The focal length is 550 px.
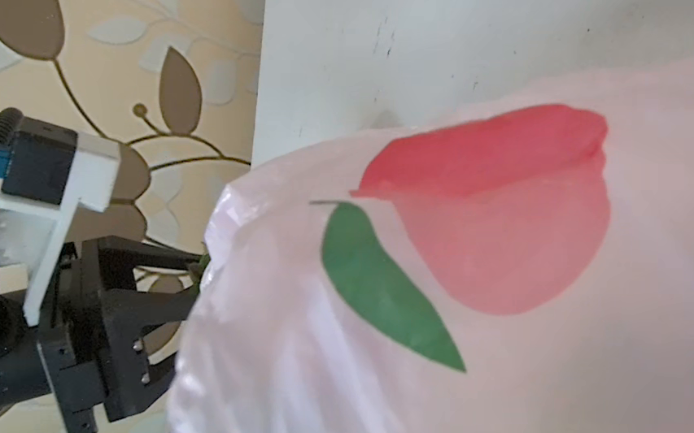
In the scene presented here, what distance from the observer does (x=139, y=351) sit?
34.1cm

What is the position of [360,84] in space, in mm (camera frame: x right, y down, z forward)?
(16, -117, 527)

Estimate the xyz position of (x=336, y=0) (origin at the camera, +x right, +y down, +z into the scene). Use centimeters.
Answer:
(-0.8, -21.0, 58.1)

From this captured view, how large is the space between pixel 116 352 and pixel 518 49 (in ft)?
1.004

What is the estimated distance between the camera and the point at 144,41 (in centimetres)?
79.7

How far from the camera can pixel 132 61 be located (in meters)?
0.792

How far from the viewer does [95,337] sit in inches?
12.94

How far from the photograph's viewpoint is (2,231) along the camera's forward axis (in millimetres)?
305

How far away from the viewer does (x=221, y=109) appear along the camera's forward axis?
864 mm

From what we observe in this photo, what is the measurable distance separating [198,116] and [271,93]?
18.9cm

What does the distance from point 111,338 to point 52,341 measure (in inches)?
1.13

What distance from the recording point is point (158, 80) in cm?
81.2

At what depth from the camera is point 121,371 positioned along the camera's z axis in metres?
0.332

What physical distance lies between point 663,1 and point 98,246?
14.24 inches

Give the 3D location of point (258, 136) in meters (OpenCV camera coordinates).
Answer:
(-0.112, -0.098, 0.737)

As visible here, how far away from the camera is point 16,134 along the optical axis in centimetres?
29.6

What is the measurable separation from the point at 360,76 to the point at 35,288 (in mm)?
323
